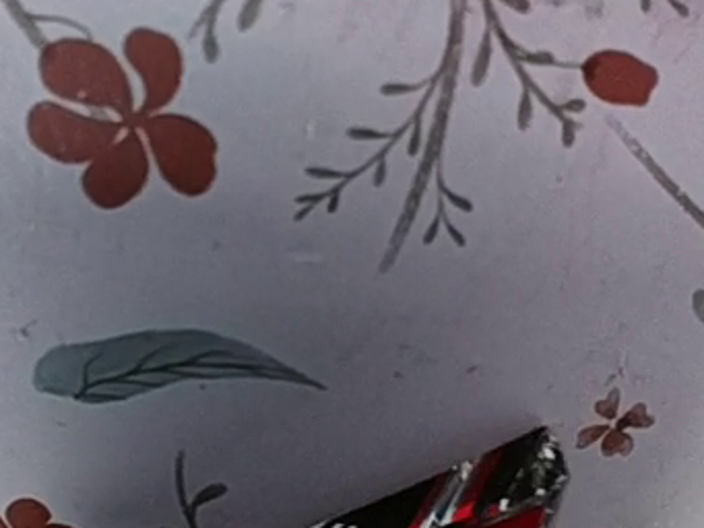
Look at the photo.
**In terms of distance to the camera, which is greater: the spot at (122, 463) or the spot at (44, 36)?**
The spot at (122, 463)

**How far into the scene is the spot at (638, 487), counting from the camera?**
9.2cm

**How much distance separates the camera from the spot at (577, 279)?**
7.4cm

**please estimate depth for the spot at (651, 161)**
6.8cm

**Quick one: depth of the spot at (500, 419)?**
8.2cm

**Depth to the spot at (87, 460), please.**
8.0cm

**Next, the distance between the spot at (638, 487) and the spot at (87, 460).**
7.4cm

